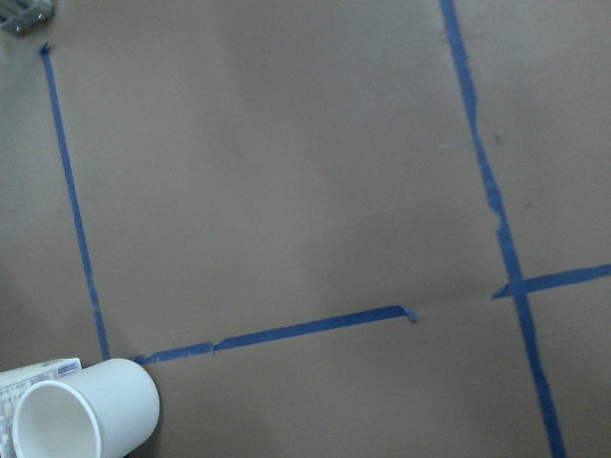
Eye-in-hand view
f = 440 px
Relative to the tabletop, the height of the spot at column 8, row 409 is 7.9 centimetres.
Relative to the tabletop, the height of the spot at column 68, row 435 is 5.5 centimetres.
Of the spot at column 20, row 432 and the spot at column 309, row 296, the spot at column 309, row 296 is lower.
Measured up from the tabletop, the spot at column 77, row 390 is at 8.2 centimetres.
